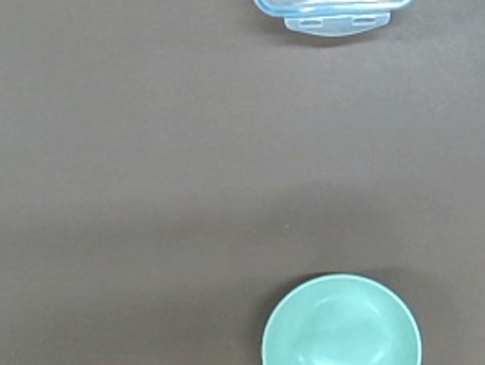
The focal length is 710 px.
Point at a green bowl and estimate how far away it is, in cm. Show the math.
Pixel: (343, 351)
Opposite edges: (261, 352), (422, 352)
Apparent size = 422 - 261 = 161 px
Physical size ~ 13.9 cm
Distance = focal length * physical size / apparent size = 710 * 13.9 / 161 = 61.3 cm
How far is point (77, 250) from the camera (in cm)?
63.1
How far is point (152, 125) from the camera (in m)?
0.619
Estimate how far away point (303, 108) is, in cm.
61.8
